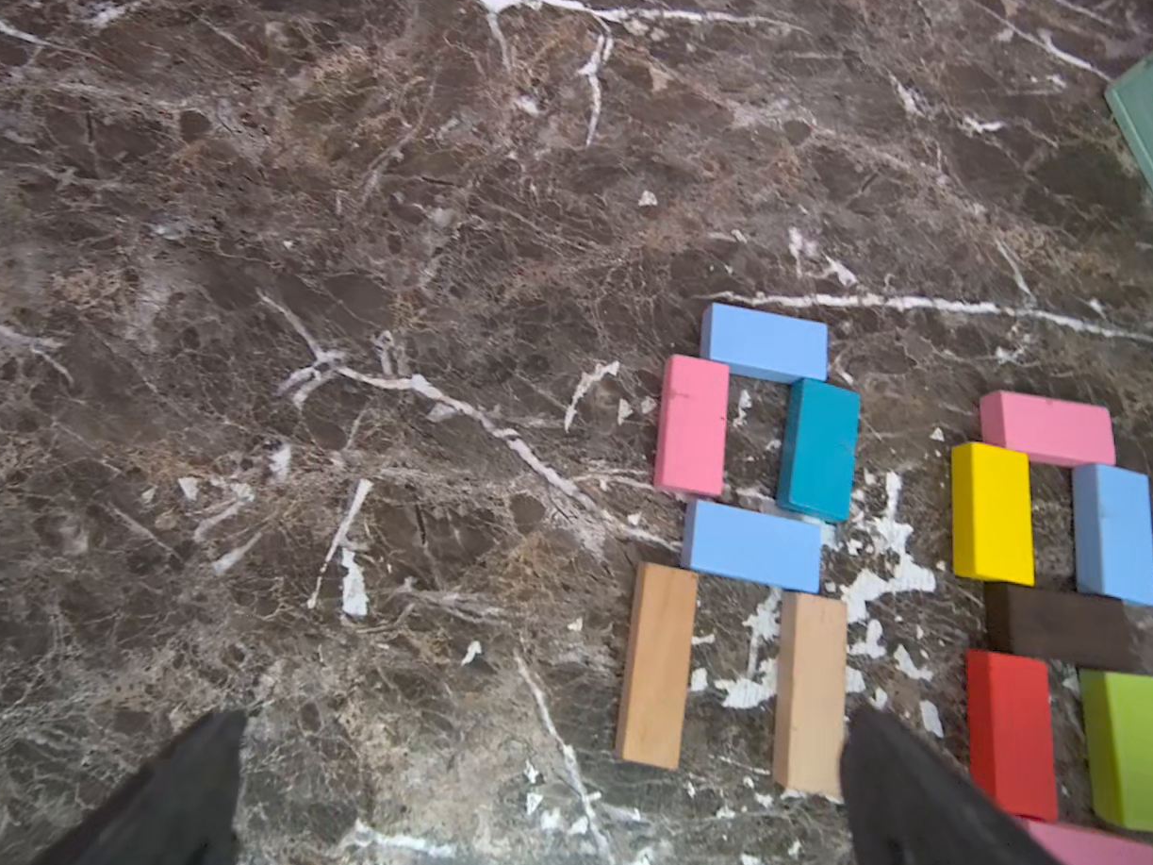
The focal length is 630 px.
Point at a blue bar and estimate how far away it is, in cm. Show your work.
Position in the image: (735, 543)
Edges: (684, 532), (820, 559)
Size in pixels = √((820 - 684)² + (559 - 532)²) = 139 px
Real size ≈ 6.4 cm
Depth = focal length × real size / size in pixels = 630 × 6.4 / 139 = 29.0 cm
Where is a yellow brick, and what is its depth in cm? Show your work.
Position in the image: (993, 508)
Edges: (953, 514), (1031, 513)
Size in pixels = √((1031 - 953)² + (514 - 513)²) = 78 px
Real size ≈ 3.6 cm
Depth = focal length × real size / size in pixels = 630 × 3.6 / 78 = 29.1 cm
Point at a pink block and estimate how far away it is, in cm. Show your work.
Position in the image: (1062, 433)
Edges: (980, 420), (1113, 441)
Size in pixels = √((1113 - 980)² + (441 - 420)²) = 135 px
Real size ≈ 6.6 cm
Depth = focal length × real size / size in pixels = 630 × 6.6 / 135 = 30.8 cm
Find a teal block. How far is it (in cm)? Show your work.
Position in the image: (823, 409)
Edges: (811, 514), (829, 383)
Size in pixels = √((829 - 811)² + (514 - 383)²) = 132 px
Real size ≈ 6.1 cm
Depth = focal length × real size / size in pixels = 630 × 6.1 / 132 = 29.1 cm
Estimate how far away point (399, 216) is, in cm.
32.5
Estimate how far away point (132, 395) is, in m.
0.287
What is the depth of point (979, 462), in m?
0.310
